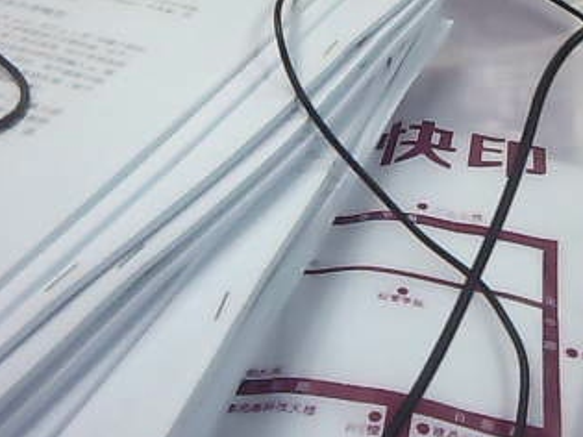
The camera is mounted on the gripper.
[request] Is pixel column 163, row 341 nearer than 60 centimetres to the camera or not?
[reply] Yes
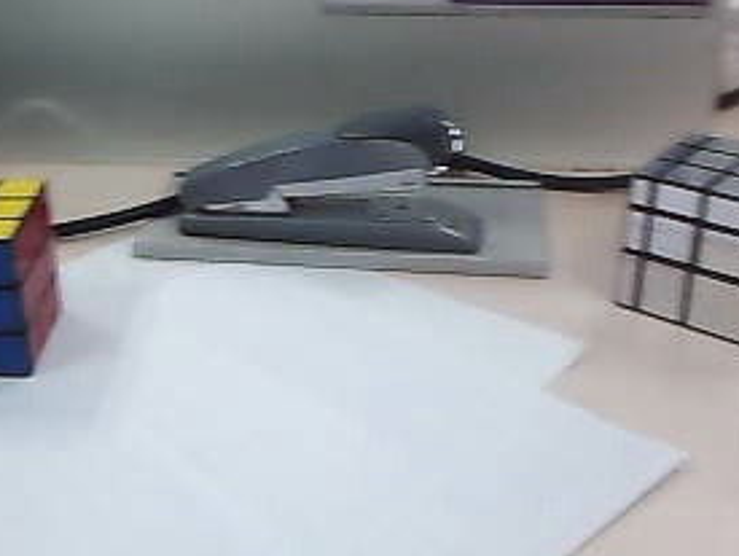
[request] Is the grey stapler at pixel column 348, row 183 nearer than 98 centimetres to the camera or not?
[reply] Yes
